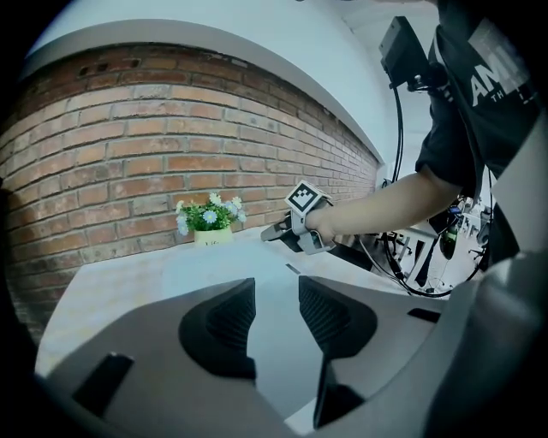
Question: Estimate the distance from the camera to pixel x=204, y=156.
Answer: Depth: 364 millimeters.

Question: Work out whether pixel x=181, y=230 or pixel x=256, y=165 is the more distant one.
Answer: The farther one is pixel x=256, y=165.

Question: is pixel x=240, y=166 more distant from the lens than pixel x=175, y=133
Answer: Yep.

Question: If you stretched a string from pixel x=240, y=166 straight to pixel x=181, y=230, how long would it be?
Answer: Straight line: 299 millimeters.

Question: What's the distance from my viewpoint to pixel x=271, y=238?
Answer: Pixel x=271, y=238 sits about 321 millimeters away.

Question: What's the distance between pixel x=368, y=214 and pixel x=256, y=165?
Answer: Around 432 millimeters, point to point.

